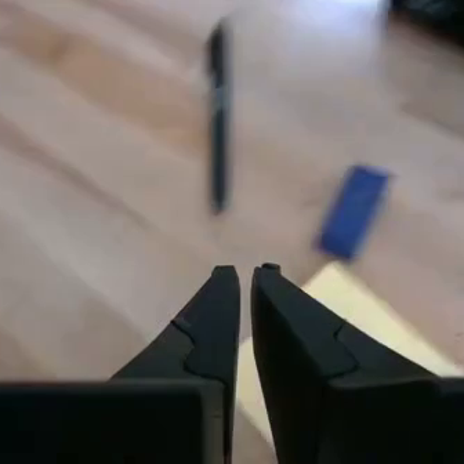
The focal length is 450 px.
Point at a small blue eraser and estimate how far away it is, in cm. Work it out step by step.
Pixel: (351, 214)
Endpoints: (334, 203), (373, 220)
Span in the image = sqrt((373 - 334)**2 + (220 - 203)**2) = 43 px
Actual span ~ 2.0 cm
Depth = focal length * actual span / span in the image = 450 * 2.0 / 43 = 20.9 cm
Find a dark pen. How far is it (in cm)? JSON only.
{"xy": [218, 44], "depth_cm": 29.6}
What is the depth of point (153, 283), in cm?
22.8
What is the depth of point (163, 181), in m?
0.26
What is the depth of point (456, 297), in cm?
19.6
